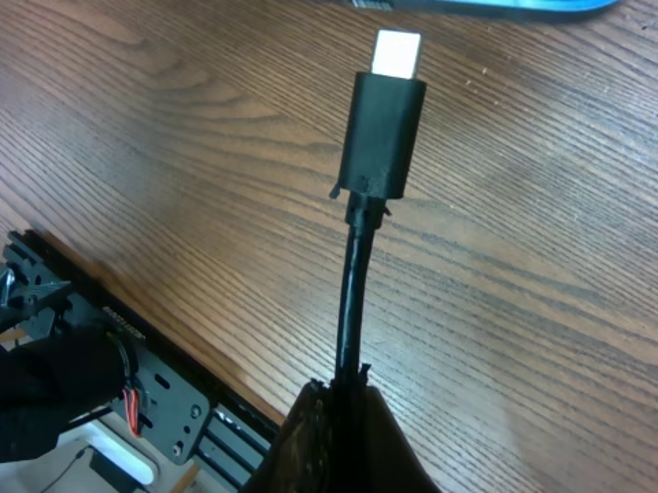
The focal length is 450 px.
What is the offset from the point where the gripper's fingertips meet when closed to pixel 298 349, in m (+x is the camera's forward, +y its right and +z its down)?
(0.228, -0.027, 0.040)

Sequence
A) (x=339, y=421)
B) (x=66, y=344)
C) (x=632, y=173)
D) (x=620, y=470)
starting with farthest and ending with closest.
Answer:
(x=66, y=344), (x=620, y=470), (x=632, y=173), (x=339, y=421)

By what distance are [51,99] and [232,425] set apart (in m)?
0.314

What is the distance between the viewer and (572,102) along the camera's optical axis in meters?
0.234

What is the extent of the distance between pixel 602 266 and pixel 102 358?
0.333m

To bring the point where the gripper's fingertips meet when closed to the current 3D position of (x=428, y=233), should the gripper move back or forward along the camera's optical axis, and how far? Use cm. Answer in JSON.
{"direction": "forward", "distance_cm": 18.0}

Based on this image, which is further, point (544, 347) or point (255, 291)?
point (255, 291)

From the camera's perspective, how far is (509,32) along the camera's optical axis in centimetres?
24.2

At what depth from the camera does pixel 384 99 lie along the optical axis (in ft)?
0.263

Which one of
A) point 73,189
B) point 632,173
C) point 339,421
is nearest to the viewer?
point 339,421

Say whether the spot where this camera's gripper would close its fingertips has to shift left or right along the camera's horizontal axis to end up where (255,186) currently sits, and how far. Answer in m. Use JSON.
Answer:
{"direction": "left", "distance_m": 0.057}

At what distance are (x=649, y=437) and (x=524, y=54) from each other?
22.6 centimetres

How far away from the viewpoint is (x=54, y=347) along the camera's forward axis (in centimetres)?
30.9

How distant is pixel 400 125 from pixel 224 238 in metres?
0.272

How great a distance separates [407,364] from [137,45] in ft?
1.021

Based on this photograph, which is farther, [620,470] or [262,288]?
[262,288]

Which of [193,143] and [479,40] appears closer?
[479,40]

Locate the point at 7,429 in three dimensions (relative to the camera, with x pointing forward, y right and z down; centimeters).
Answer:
(25.2, -17.6, 10.1)

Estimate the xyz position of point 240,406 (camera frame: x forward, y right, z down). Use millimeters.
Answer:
(345, -67, 122)

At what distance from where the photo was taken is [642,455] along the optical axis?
24.2 cm

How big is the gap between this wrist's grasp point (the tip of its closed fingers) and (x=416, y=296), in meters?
0.195

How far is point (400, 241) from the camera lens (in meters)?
0.282

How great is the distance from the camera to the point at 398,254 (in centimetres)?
28.4

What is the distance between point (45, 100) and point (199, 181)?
17.6 cm

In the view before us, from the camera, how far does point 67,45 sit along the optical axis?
37.7cm

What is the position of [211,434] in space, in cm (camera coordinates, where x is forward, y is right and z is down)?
(34.2, -8.9, 14.3)

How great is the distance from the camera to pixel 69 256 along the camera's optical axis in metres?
0.407
